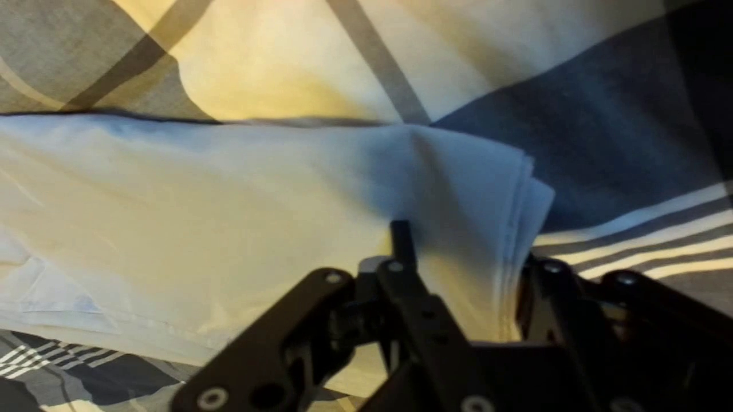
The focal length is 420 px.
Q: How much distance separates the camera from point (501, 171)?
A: 14.3cm
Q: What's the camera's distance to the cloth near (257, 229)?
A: 19.9cm
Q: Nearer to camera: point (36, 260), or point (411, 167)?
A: Point (411, 167)
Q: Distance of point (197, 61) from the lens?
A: 16.3cm
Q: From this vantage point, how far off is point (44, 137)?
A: 20.9cm
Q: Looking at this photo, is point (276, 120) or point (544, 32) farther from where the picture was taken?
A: Point (276, 120)
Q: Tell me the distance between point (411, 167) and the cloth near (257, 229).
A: 8.4cm
